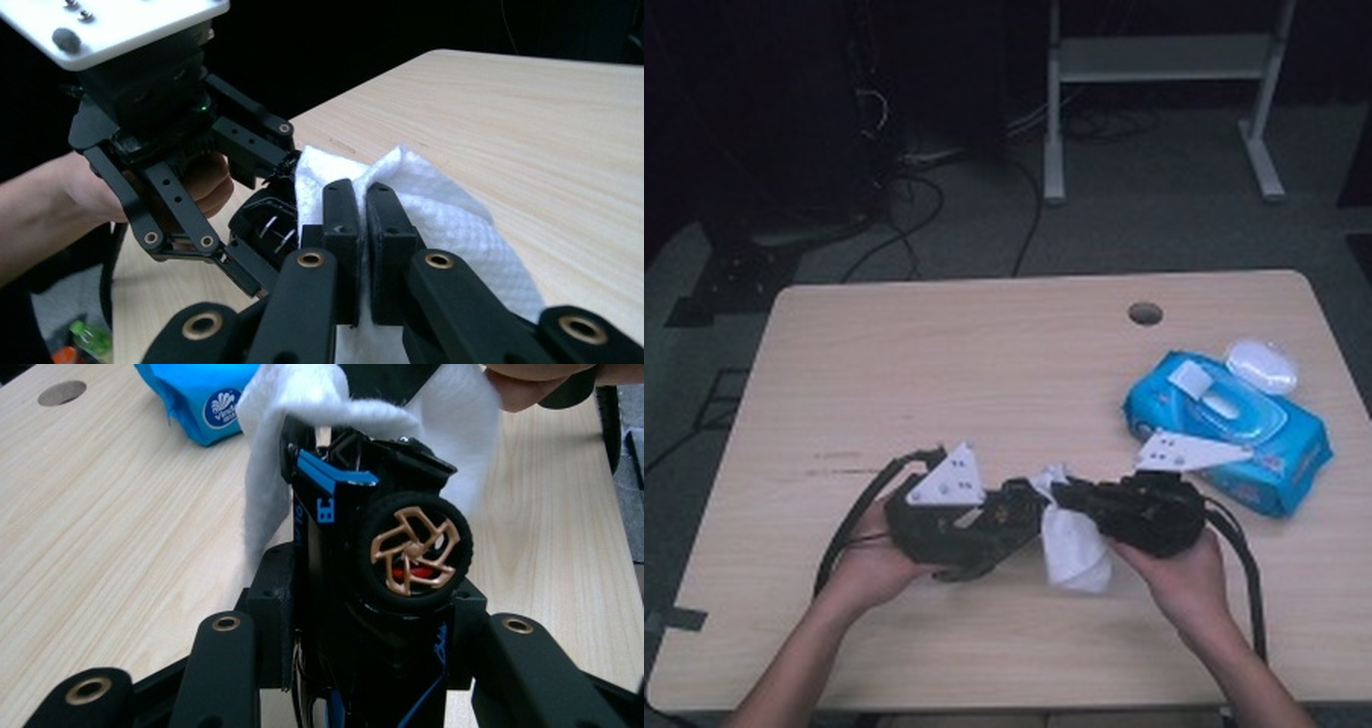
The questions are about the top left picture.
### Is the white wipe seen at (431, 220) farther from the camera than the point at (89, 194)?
No.

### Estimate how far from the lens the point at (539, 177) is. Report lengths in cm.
Around 27.9 cm.

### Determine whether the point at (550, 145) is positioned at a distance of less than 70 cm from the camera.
Yes.

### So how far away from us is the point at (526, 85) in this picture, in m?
Around 0.415 m.

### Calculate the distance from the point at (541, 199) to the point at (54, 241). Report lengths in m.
Around 0.368 m.

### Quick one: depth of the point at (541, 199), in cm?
Around 26.0 cm.

